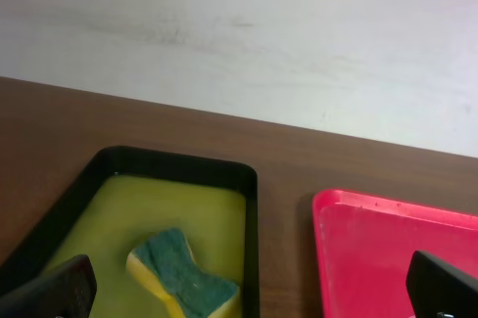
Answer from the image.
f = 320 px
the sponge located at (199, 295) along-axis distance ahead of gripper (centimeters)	10.3
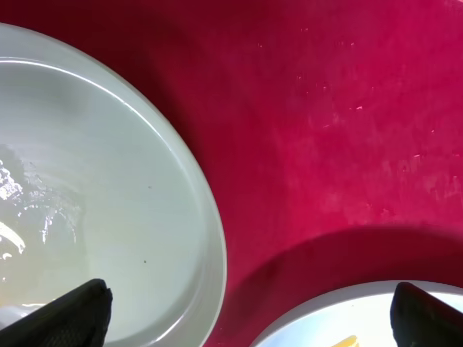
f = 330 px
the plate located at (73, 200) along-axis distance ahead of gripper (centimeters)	6.8
